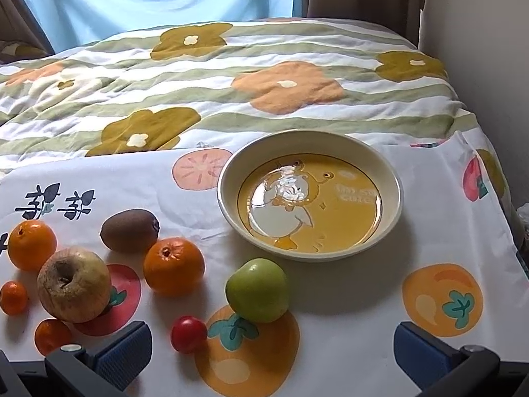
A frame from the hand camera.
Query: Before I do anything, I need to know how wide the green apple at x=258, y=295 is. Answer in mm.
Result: 54 mm
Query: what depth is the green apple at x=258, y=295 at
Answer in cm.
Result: 31 cm
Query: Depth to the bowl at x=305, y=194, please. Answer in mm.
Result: 434 mm
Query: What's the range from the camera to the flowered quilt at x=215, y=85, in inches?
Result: 38 in
